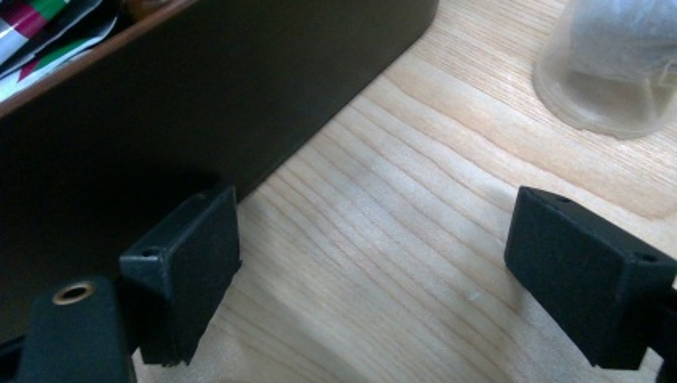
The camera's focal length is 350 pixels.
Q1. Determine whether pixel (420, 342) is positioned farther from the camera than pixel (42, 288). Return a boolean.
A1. True

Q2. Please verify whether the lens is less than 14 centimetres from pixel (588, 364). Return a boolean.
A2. True

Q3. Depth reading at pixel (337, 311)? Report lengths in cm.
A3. It's about 9.5 centimetres away.

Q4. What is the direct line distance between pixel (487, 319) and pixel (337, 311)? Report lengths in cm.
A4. It's about 4.1 centimetres.

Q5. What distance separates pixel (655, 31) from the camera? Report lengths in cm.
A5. I'd estimate 9.2 centimetres.

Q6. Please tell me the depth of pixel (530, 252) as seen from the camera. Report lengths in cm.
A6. It's roughly 8.2 centimetres from the lens.

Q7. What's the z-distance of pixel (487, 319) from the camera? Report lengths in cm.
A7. The camera is 9.3 centimetres from pixel (487, 319).

